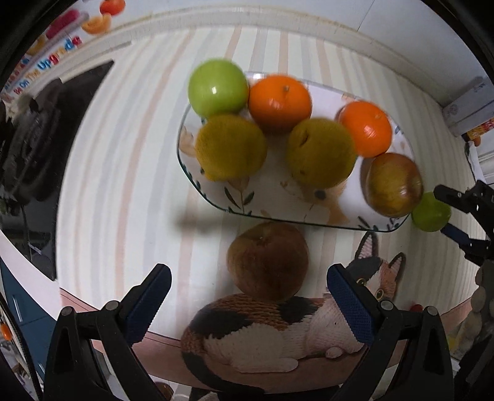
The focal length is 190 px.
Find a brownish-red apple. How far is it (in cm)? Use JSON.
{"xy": [267, 260], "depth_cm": 12.1}
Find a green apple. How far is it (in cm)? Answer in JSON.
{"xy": [217, 87], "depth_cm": 13.0}
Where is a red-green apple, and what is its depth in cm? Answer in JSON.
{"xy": [394, 184], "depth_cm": 12.8}
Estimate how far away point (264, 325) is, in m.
0.173
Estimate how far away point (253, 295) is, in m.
0.130
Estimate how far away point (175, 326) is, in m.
0.170
